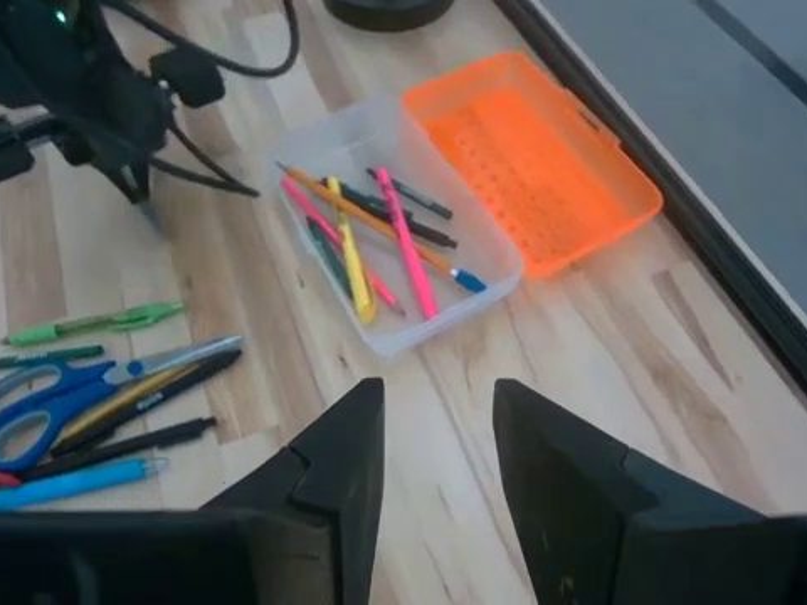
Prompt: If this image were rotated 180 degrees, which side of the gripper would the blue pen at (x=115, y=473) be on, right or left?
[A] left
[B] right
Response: B

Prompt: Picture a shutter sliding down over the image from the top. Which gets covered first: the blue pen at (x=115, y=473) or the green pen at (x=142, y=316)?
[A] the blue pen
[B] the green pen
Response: B

